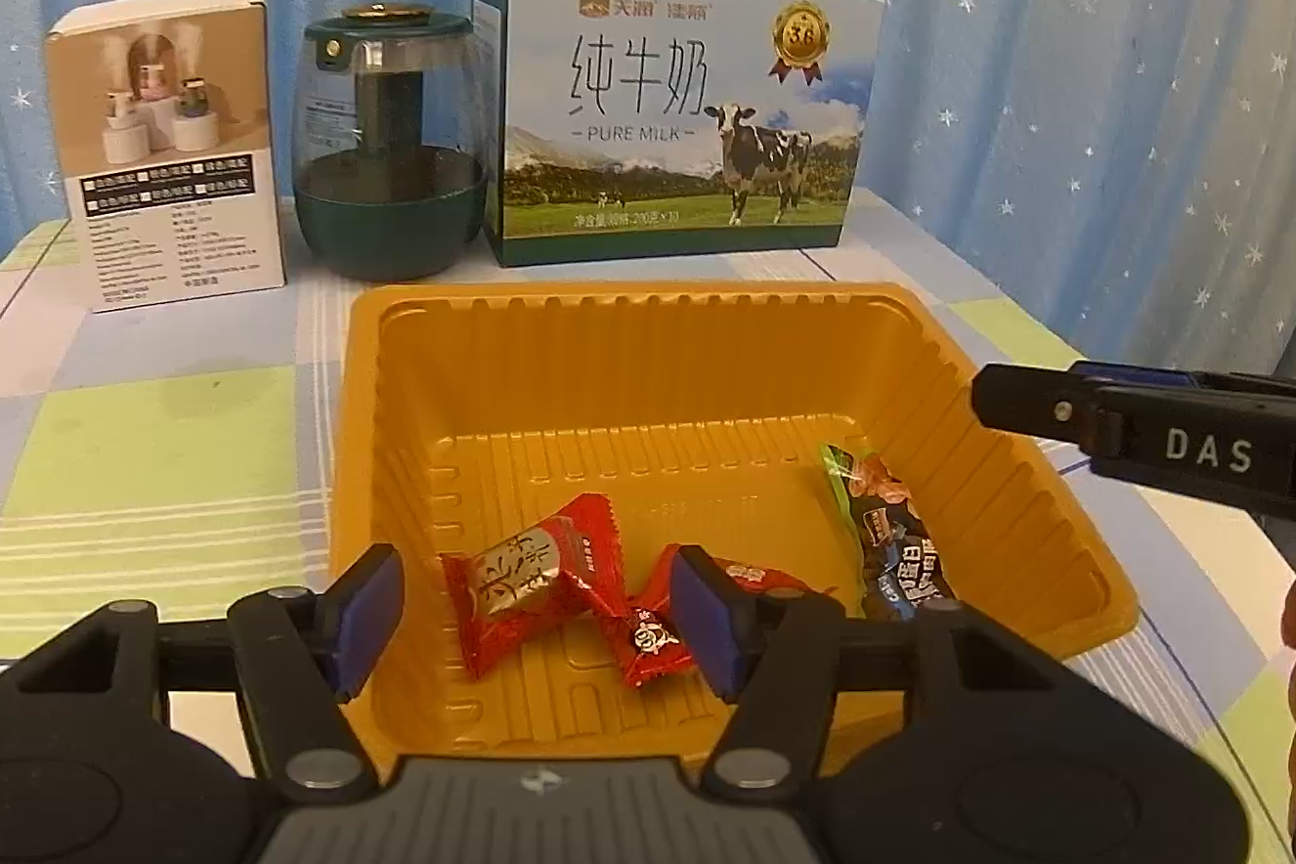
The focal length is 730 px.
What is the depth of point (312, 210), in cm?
42.1
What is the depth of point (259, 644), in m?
0.083
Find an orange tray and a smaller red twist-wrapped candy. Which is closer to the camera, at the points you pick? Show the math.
Orange tray: pixel (490, 405), depth ≈ 32.7 cm
Smaller red twist-wrapped candy: pixel (560, 568), depth ≈ 23.2 cm
Depths: 23.2 < 32.7
Closer to the camera: smaller red twist-wrapped candy
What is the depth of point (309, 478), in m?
0.311
